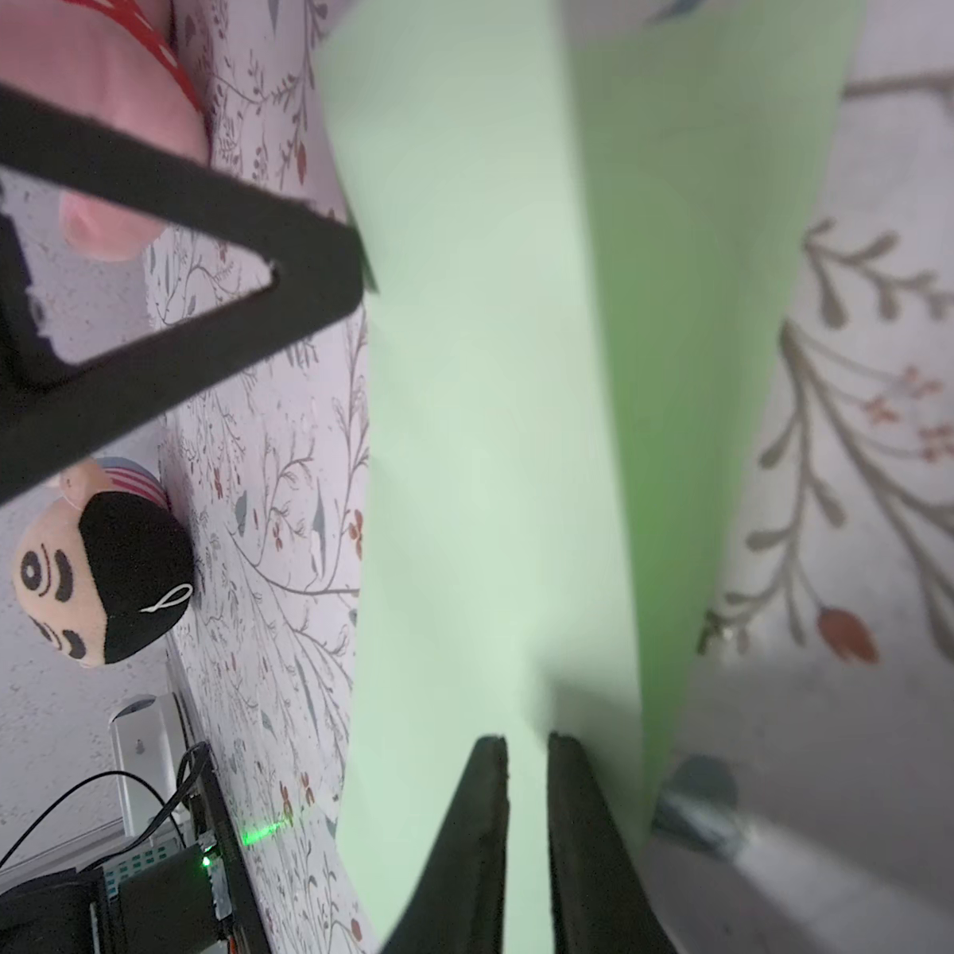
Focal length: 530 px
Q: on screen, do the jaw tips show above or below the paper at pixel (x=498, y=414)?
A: below
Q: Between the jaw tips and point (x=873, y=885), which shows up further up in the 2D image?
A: the jaw tips
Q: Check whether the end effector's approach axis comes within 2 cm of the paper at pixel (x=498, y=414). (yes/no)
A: no
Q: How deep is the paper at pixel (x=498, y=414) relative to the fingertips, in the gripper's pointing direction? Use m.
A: approximately 0.028 m
